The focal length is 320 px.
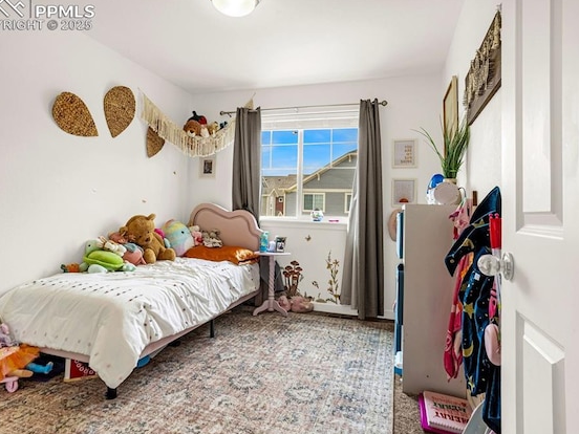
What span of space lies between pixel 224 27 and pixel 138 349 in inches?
93.5

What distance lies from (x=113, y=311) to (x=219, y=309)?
99 cm

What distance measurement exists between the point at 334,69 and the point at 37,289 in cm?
307

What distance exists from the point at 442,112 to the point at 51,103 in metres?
3.45

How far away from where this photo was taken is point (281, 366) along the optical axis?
7.44 feet

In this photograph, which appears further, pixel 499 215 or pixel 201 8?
pixel 201 8

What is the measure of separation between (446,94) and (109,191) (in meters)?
3.22

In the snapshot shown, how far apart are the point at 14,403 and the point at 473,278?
2.49 metres

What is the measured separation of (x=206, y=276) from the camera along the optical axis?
2679mm

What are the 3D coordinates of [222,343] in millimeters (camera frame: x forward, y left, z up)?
(2673, 556, -1061)

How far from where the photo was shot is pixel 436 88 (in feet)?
10.5

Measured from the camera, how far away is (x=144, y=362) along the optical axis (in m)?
2.09

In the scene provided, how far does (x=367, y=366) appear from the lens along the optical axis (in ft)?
7.47

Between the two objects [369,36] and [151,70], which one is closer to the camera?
[369,36]

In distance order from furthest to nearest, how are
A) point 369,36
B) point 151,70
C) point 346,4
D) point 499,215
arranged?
point 151,70, point 369,36, point 346,4, point 499,215

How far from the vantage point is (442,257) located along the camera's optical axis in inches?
72.4

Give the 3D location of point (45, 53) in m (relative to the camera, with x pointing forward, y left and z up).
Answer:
(2.46, 1.85, 1.24)

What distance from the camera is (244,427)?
1.62 meters

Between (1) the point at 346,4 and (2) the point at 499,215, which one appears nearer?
(2) the point at 499,215

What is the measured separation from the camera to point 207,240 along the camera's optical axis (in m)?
3.62

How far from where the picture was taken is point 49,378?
2094mm

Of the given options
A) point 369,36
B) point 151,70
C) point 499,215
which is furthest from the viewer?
point 151,70

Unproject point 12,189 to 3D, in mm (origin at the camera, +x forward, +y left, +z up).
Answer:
(2284, 1948, 196)
